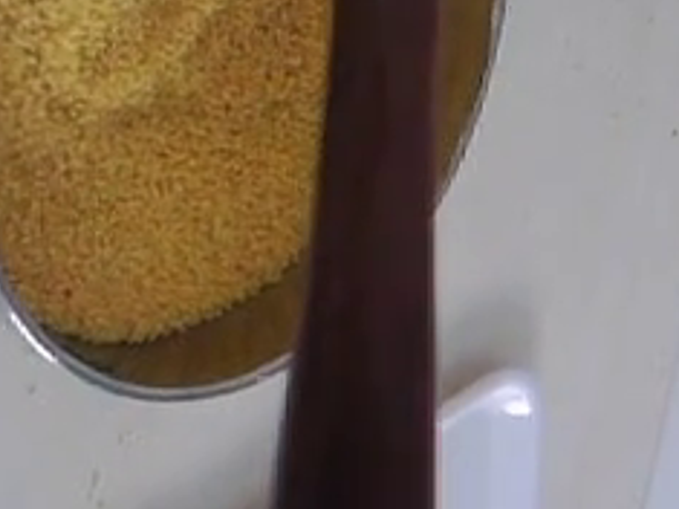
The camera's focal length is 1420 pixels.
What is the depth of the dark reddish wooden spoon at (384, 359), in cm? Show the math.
True span: about 1.1 cm
Edge pixels: (295, 354), (434, 363)
Apparent span = sqrt((434 - 295)^2 + (363 - 354)^2) = 139 px
Depth = focal length * true span / apparent span = 1420 * 1.1 / 139 = 11.2 cm
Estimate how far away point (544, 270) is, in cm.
49.8
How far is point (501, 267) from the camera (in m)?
0.477
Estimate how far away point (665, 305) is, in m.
0.579
